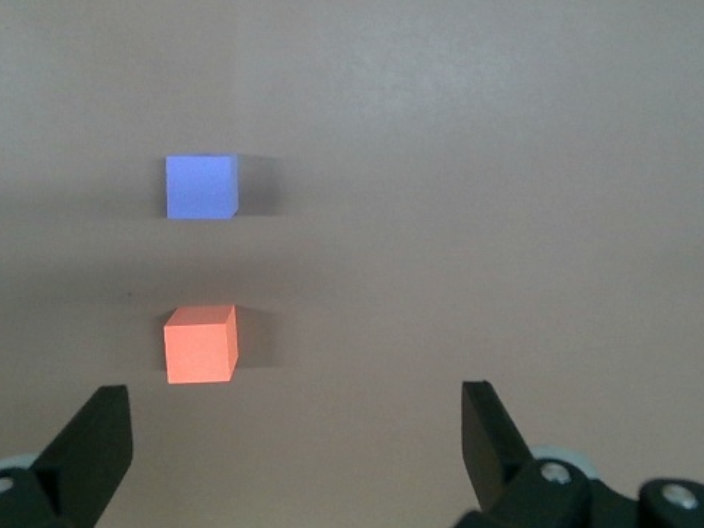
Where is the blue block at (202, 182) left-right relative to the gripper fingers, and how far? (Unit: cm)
10.8 centimeters to the left
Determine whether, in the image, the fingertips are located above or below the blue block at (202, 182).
below
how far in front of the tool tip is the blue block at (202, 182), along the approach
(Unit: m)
0.369 meters
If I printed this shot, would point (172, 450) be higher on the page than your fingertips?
no
